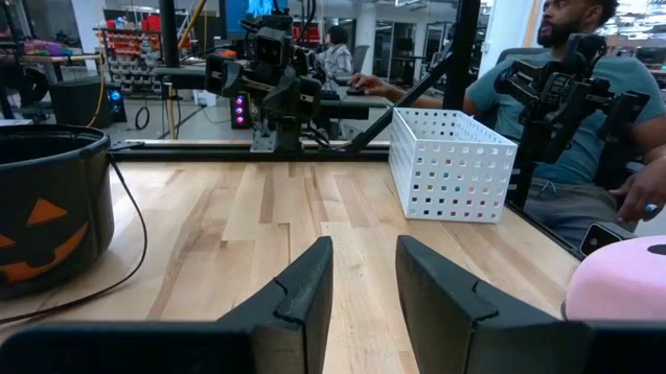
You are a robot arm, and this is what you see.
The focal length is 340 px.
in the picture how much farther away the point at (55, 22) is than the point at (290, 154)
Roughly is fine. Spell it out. three hundred forty-three centimetres
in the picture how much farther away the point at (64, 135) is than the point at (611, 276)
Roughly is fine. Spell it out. twenty-four centimetres
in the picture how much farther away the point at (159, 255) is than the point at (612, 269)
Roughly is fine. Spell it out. twenty-four centimetres
